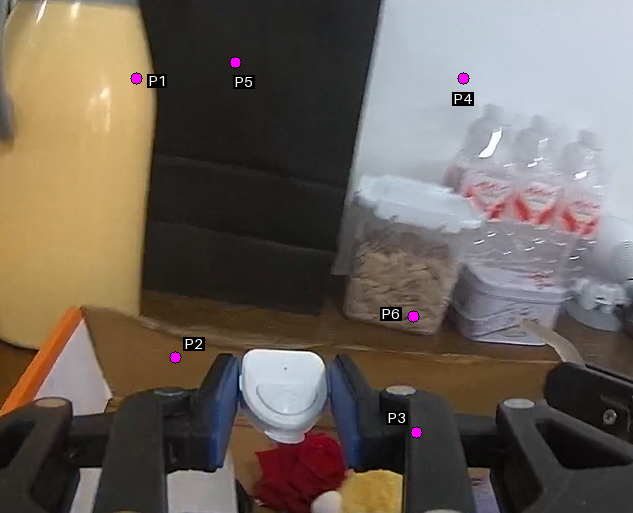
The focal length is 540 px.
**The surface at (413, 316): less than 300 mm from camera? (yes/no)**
No.

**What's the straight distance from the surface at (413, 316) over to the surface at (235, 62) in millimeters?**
286 mm.

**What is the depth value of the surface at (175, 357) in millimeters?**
319 mm.

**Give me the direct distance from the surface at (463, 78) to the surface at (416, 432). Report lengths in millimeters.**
548 mm.

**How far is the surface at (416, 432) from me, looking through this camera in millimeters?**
89 mm.

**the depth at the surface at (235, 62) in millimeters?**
448 mm.

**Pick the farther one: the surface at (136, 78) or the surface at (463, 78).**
The surface at (463, 78).

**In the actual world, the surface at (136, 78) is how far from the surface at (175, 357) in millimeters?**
192 mm.

